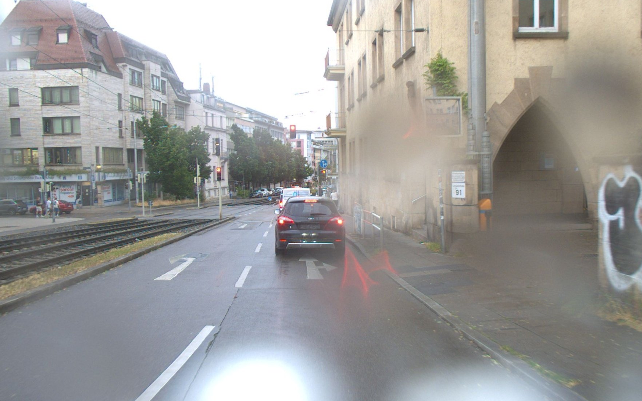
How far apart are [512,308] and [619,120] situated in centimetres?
1034

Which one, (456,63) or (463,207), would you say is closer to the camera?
(463,207)

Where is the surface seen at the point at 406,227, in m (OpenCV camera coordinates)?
(2.87, 0.85, 19.69)

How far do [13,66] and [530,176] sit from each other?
213 feet

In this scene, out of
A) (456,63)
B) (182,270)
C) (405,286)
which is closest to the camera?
(405,286)

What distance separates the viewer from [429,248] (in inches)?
604

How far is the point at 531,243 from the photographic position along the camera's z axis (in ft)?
47.2

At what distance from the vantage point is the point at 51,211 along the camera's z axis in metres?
54.0

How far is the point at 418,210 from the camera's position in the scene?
62.2ft

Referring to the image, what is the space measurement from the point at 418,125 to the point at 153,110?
65.7m

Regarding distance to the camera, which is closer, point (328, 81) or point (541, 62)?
point (541, 62)

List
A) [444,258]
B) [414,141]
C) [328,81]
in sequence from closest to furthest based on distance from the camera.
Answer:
[444,258] < [414,141] < [328,81]

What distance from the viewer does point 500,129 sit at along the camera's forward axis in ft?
51.4

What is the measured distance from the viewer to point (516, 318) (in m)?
7.33

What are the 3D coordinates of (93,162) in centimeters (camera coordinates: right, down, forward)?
(-2494, -392, 6513)

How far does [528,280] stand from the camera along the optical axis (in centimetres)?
994

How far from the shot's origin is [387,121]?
74.1ft

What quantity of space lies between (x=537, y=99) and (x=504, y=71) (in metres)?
1.17

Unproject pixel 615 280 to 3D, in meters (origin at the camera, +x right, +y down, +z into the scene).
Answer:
(3.56, 0.93, 7.01)

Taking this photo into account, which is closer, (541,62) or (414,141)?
(541,62)

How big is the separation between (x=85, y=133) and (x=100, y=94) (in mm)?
4805

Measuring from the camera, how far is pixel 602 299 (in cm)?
729

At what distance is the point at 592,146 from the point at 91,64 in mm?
60532
